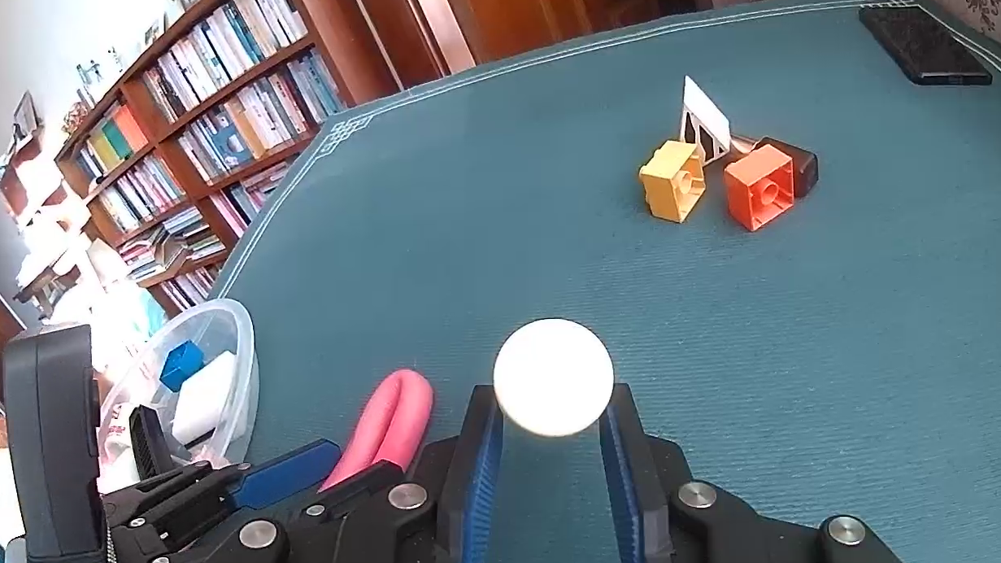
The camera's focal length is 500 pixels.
Input: how wide would u say the white squeeze tube is
(Unit: millimetres) Digits only.
Output: 28
Input: Could you figure out which of the white squeeze tube and the small dark bottle is farther away?
Output: small dark bottle
Input: At what distance from the camera does the black phone appear? (Unit: millimetres) Digits only.
Output: 294
